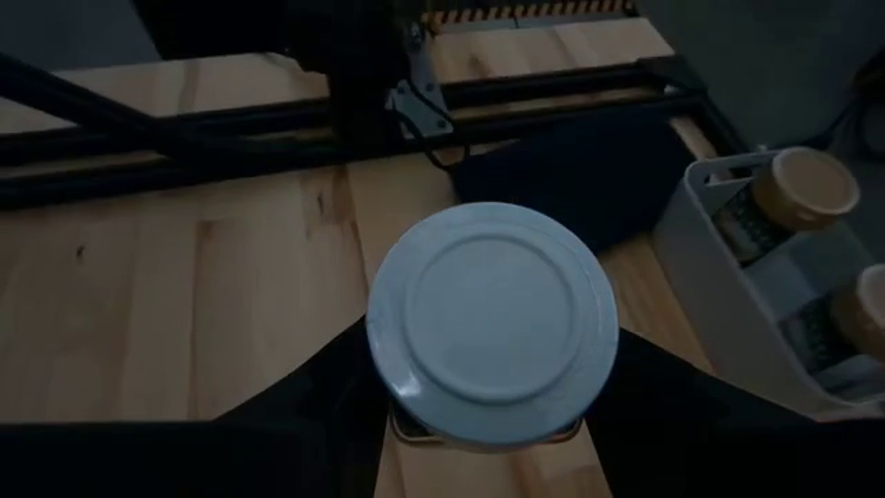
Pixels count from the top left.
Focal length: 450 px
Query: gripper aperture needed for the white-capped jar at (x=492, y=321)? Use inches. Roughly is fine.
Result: about 2 in
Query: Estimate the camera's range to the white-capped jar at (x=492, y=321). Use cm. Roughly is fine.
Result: about 8 cm
